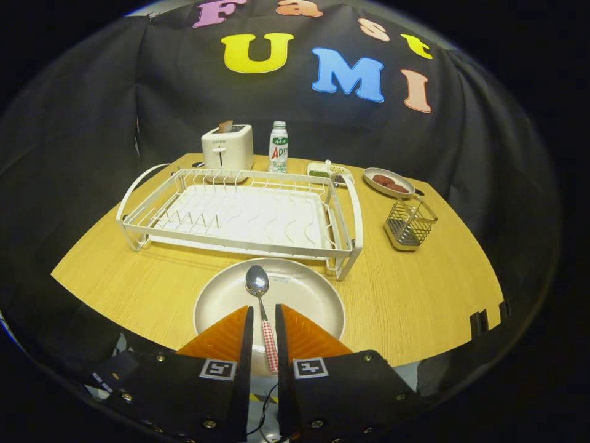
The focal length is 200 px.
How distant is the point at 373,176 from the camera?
27.46 inches

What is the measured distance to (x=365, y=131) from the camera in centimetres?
83.8

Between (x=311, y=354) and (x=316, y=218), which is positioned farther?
(x=316, y=218)

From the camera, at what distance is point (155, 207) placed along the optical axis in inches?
15.94

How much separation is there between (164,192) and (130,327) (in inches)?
16.38

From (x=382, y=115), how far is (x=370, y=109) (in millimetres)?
72

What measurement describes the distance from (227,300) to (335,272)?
173 mm

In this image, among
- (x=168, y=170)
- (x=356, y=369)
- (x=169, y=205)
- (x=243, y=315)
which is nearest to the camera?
(x=356, y=369)

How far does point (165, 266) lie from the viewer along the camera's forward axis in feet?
0.906

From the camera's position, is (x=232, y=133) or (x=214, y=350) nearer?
(x=214, y=350)

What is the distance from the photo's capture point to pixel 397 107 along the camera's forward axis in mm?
751

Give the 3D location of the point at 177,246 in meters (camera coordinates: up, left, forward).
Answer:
(-0.051, 0.212, 0.320)

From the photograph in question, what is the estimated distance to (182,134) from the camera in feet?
2.548

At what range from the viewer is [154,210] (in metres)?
0.397

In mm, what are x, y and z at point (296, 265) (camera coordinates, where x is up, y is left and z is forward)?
(-69, -3, 273)

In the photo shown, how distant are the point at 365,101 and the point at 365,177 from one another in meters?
0.497

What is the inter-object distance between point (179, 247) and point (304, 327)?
304 millimetres

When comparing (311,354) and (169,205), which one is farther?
(169,205)

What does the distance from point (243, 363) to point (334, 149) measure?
38.45 inches

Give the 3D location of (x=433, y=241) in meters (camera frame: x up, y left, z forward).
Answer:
(-0.050, -0.346, 0.409)

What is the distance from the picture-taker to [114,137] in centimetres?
52.7

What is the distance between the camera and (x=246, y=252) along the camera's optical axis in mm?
321

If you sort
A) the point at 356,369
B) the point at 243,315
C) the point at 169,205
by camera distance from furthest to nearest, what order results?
1. the point at 169,205
2. the point at 243,315
3. the point at 356,369
